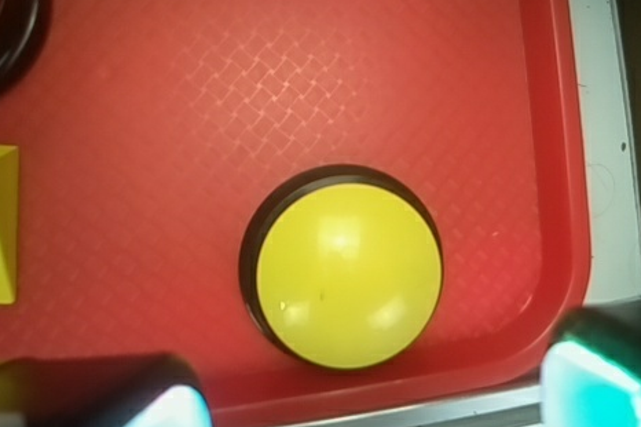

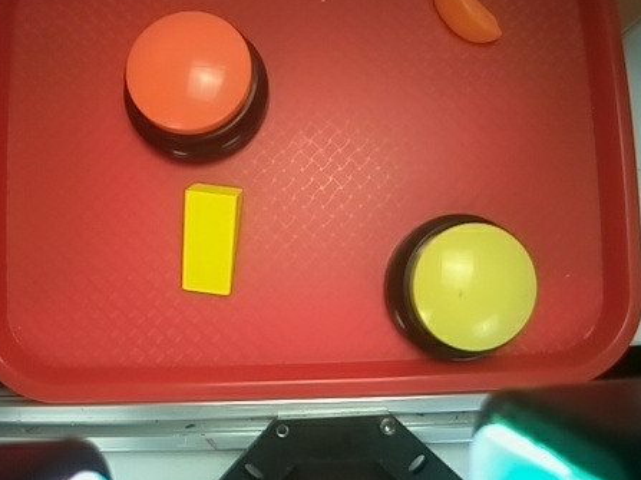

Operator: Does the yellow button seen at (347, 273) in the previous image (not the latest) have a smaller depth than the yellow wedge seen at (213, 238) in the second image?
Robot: yes
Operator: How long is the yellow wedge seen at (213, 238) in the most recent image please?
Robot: 6.1 cm
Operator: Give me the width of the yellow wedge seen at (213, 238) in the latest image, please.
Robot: 3.0 cm
